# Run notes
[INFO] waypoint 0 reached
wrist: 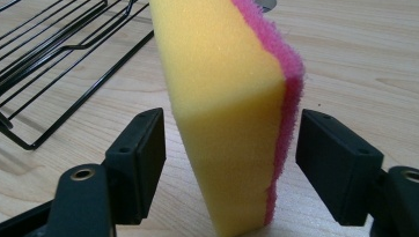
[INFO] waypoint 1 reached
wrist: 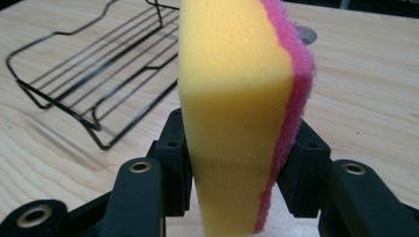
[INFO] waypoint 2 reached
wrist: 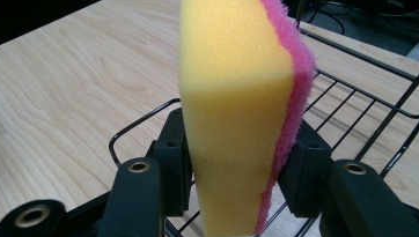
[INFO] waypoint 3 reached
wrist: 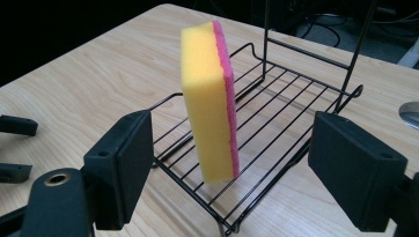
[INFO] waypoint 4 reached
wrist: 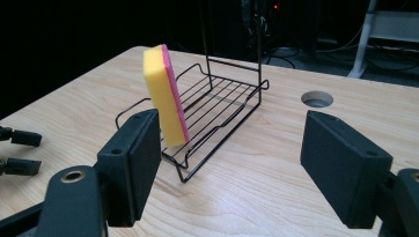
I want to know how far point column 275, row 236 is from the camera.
0.249 m

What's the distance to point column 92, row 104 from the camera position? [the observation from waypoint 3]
0.371 m

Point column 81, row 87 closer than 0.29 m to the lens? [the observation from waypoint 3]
No

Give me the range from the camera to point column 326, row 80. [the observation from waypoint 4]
0.450 m

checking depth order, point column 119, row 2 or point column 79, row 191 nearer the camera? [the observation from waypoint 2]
Point column 79, row 191

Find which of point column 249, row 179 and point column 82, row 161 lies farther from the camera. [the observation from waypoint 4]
Point column 82, row 161

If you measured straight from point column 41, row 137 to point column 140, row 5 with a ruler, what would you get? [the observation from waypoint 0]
0.203 m

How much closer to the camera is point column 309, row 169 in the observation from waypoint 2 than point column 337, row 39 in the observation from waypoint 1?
0.224 m

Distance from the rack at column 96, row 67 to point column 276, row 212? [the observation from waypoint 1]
0.273 m

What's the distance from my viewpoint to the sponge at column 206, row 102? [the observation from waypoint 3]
0.146 m

